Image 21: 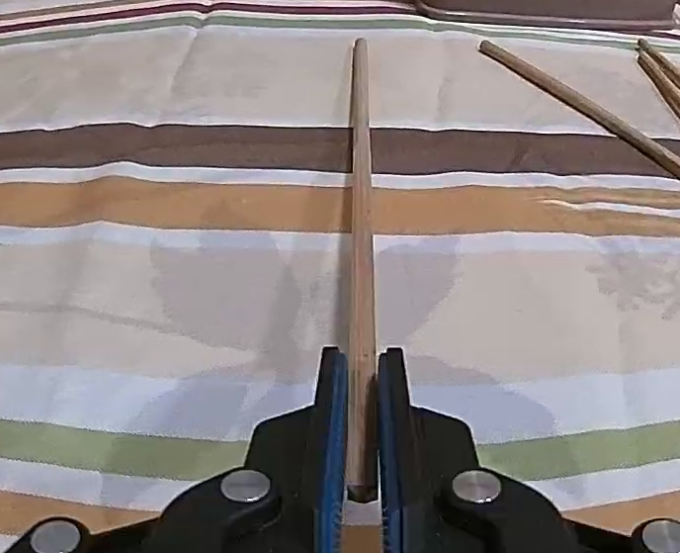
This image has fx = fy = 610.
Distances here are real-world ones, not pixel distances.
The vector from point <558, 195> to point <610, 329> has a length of 6 centimeters.
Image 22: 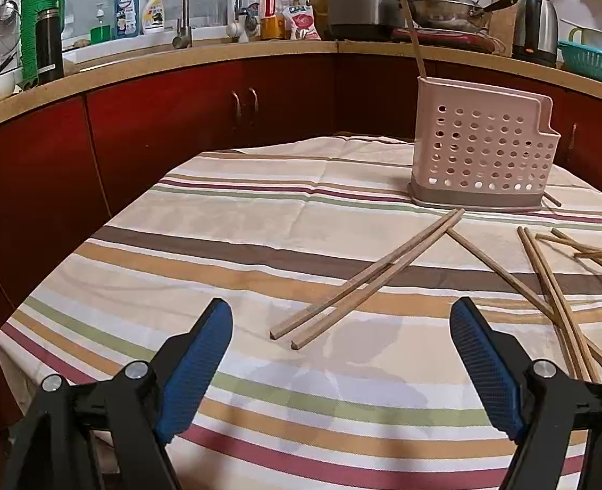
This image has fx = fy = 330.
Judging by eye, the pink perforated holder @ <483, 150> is 31 centimeters from the camera.
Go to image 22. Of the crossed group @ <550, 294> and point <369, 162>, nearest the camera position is the crossed group @ <550, 294>.
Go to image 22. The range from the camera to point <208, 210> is 38 centimeters.
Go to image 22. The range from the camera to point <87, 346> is 21 centimeters.
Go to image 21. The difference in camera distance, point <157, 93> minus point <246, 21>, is -5 centimeters.
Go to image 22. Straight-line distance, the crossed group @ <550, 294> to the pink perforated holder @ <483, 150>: 18 centimeters.
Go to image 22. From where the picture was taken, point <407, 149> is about 56 centimeters away.
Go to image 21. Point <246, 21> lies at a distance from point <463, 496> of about 30 centimeters.
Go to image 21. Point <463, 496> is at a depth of 7 centimeters.
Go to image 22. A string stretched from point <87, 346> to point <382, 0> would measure 124 centimeters.
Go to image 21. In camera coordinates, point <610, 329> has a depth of 18 centimeters.
